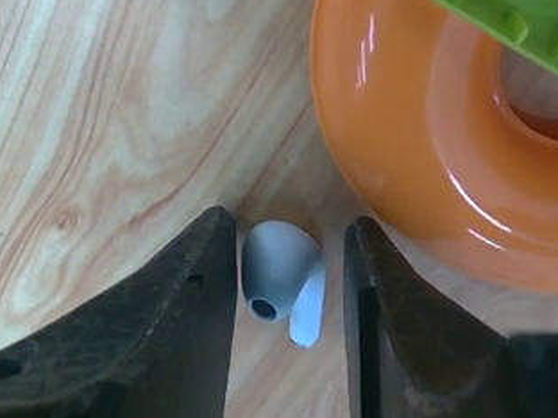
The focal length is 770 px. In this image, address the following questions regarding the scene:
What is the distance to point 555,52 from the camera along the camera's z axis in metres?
0.10

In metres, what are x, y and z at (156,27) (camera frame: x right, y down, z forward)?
(-0.021, -0.031, 0.131)

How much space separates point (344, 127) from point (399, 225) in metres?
0.02

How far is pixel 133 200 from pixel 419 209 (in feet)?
0.18

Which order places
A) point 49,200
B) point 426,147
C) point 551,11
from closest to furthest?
point 551,11 < point 426,147 < point 49,200

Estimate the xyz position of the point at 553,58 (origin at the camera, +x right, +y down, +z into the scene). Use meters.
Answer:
(0.036, -0.020, 0.098)

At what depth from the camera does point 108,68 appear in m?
0.14

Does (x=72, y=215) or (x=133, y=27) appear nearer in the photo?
(x=133, y=27)

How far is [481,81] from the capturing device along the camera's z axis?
0.12 m

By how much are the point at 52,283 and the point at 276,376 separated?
52mm

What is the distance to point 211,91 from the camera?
0.14 meters

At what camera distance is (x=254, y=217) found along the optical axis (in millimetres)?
152

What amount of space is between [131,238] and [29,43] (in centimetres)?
4.4

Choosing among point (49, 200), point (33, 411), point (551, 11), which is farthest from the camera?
point (49, 200)

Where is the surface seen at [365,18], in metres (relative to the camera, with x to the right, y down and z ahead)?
(0.013, -0.029, 0.114)

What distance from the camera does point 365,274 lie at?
109 mm

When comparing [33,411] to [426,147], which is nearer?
[33,411]

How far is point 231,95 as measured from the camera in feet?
0.45

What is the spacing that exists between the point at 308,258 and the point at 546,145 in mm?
49

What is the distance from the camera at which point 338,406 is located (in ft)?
0.59

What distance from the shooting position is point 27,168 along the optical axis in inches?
5.85

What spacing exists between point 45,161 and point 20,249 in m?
0.02

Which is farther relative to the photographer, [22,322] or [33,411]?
[22,322]
